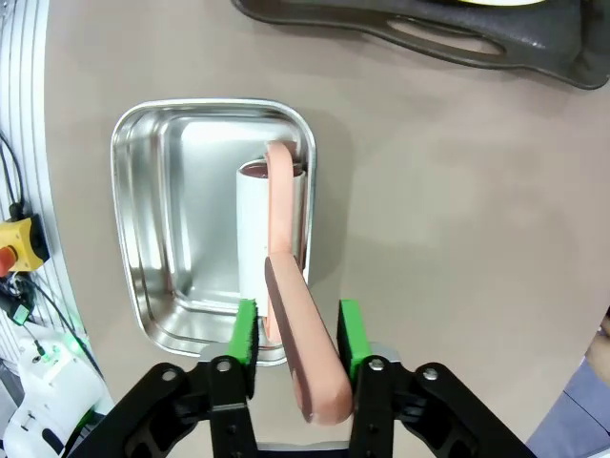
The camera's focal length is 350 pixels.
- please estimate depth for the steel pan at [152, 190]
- 24.1 centimetres from the camera.
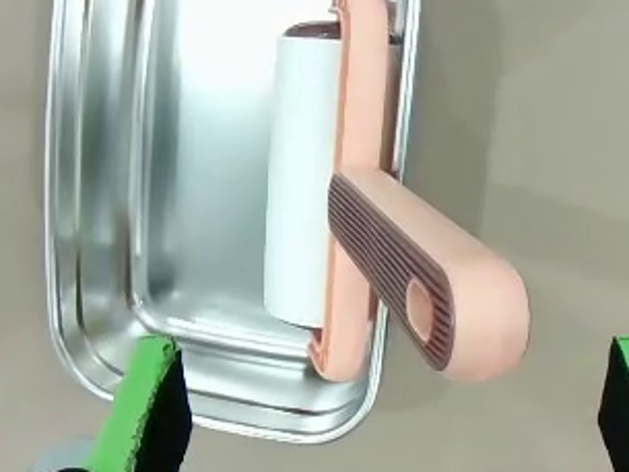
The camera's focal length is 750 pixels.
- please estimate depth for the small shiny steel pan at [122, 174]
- 30.4 centimetres from the camera.
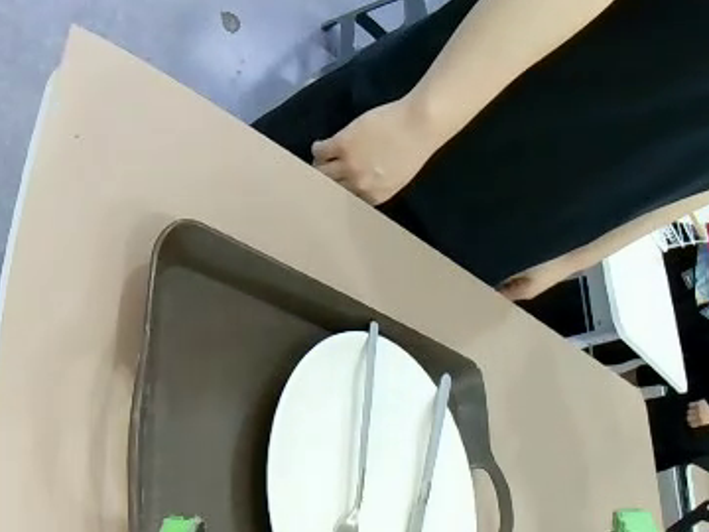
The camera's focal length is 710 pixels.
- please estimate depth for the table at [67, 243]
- 38.9 centimetres from the camera.
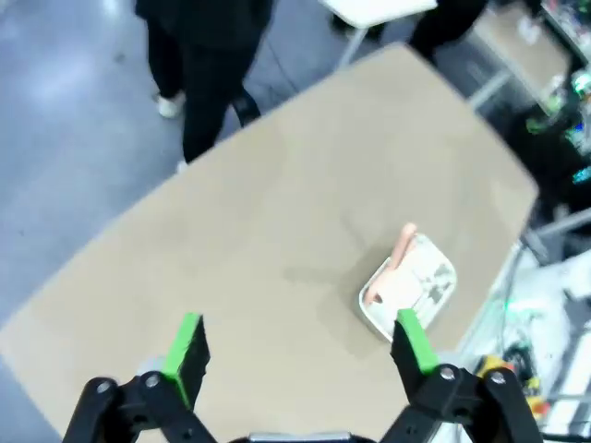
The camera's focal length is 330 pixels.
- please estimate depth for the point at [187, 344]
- 11.6 centimetres from the camera.
